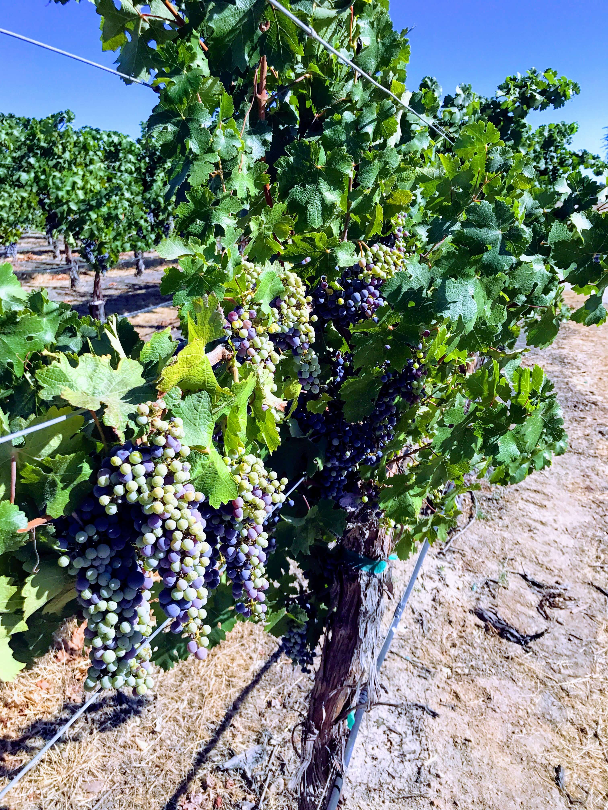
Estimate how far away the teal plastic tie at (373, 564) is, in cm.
98.1
